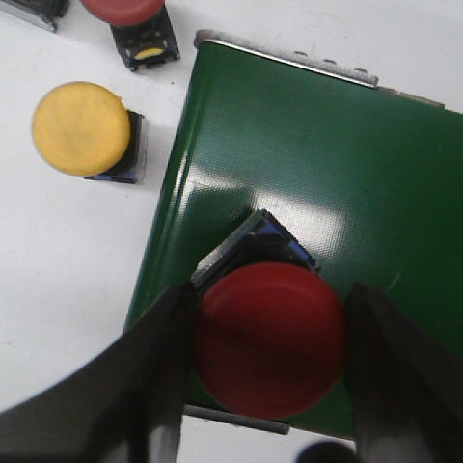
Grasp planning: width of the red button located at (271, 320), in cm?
I'd estimate 3.8 cm.
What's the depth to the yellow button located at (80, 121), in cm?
19.2 cm.
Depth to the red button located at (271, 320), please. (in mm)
118 mm, roughly.
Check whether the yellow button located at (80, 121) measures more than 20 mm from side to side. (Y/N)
Y.
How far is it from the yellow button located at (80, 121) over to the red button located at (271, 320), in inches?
roughly 4.9 in
